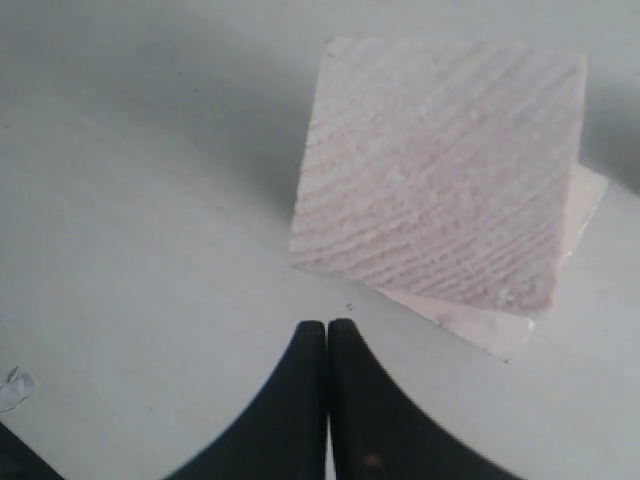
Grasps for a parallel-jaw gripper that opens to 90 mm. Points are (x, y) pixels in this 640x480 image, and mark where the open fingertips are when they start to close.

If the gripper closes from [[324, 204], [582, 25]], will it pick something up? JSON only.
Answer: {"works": false, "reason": "finger_hits_object"}

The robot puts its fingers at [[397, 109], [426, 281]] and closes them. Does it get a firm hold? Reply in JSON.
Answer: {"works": false, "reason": "too_narrow"}

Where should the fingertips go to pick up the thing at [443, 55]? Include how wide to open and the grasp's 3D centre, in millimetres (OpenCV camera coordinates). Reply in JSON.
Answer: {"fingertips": [[292, 176], [596, 213]], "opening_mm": 72, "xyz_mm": [28, -7, 120]}

